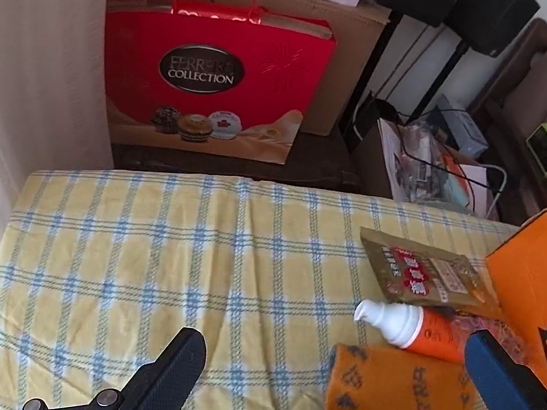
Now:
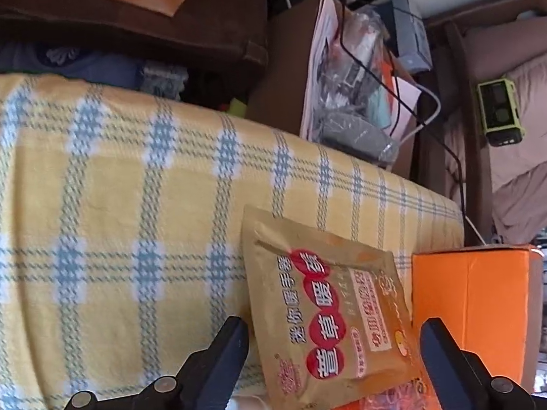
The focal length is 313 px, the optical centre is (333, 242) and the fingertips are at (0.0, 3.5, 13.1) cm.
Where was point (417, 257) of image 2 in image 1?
[488, 258]
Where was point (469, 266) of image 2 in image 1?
[519, 244]
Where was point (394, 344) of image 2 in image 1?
[470, 292]
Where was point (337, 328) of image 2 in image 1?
[422, 276]
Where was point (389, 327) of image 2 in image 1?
[465, 285]
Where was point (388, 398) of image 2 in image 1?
[472, 321]
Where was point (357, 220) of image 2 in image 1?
[431, 235]
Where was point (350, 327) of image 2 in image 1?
[432, 278]
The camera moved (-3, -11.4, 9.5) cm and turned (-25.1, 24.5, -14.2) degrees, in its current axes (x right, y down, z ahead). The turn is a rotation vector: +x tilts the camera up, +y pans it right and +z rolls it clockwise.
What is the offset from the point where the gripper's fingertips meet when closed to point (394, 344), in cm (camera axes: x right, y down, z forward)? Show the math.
Match in image 1: (470, 292)
Lens distortion: large, but it mostly cancels out here
Without the rotation = (470, 292) rotated by (25.1, -24.5, 14.2) degrees = (330, 167)
Disparity in y = 167 - 344 = -177 px
Pixels from centre = 167 - 242 = -75 px
Depth = (focal length × move down - pixels from centre × move ahead) / disparity = (313 × (-11.4) - (-75) × 9.5) / (-177) = (-3568.2 - (-712.5)) / (-177) = -2855.7 / (-177) = 16.1 cm
Right of the camera ≈ 3.3 cm
Down from the camera ≈ 5.6 cm
From the fingertips = (right, down, depth) - fingertips = (3.3, 5.6, 16.1) - (0.0, 3.5, 13.1) = (3.3, 2.1, 3.0) cm
Between the fingers? no
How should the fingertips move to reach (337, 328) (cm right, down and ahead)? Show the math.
Match in image 1: (422, 276)
Lens distortion: small
Without the rotation = (422, 276) rotated by (25.1, -24.5, 14.2) degrees = (292, 139)
Disparity in y = 139 - 328 = -189 px
Pixels from centre = 139 - 242 = -103 px
Depth = (focal length × move down - pixels from centre × move ahead) / disparity = (313 × (-11.4) - (-103) × 9.5) / (-189) = (-3568.2 - (-978.5)) / (-189) = -2589.7 / (-189) = 13.7 cm
Right of the camera = (x - centre x) × depth / focal length = (337 - 333) × 13.7 / 313 = 0.2 cm
Down from the camera = (y - centre y) × depth / focal length = (328 - 242) × 13.7 / 313 = 3.8 cm
From the fingertips = (right, down, depth) - fingertips = (0.2, 3.8, 13.7) - (0.0, 3.5, 13.1) = (0.2, 0.3, 0.6) cm
Between the fingers? maybe
